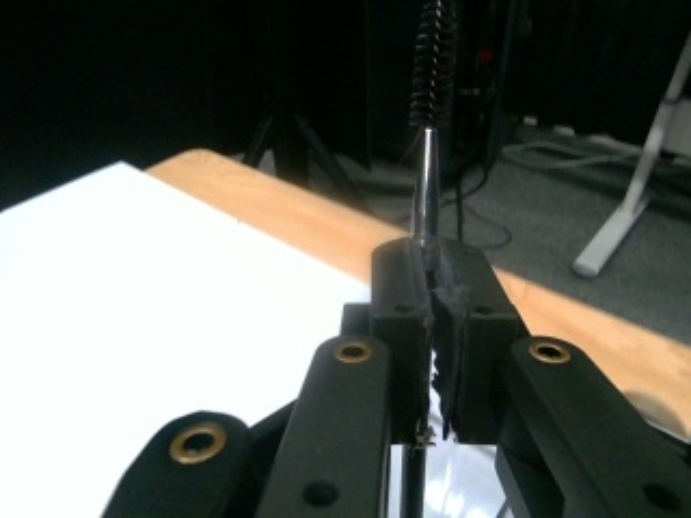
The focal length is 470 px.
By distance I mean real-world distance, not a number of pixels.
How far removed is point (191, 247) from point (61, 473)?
198mm

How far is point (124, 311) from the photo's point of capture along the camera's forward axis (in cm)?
35.5

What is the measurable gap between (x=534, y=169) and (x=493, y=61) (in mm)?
441

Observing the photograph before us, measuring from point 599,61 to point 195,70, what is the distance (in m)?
1.496

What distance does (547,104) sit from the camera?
1968mm

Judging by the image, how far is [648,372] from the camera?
1.010 ft

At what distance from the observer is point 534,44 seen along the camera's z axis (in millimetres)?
1856

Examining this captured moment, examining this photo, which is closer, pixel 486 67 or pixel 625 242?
pixel 625 242

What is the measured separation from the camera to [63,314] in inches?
14.01

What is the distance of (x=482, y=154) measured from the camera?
1.723 metres

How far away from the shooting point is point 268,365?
1.013 feet

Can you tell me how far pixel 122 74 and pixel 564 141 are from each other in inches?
65.88

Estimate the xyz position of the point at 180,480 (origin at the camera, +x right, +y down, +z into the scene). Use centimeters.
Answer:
(-1.8, 2.4, 5.2)

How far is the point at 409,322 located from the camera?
6.8cm

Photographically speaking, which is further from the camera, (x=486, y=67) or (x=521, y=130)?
(x=521, y=130)

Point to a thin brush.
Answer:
(428,130)

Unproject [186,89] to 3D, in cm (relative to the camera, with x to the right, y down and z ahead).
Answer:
(-40.6, -43.6, 123.3)

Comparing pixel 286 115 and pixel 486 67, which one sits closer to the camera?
pixel 286 115
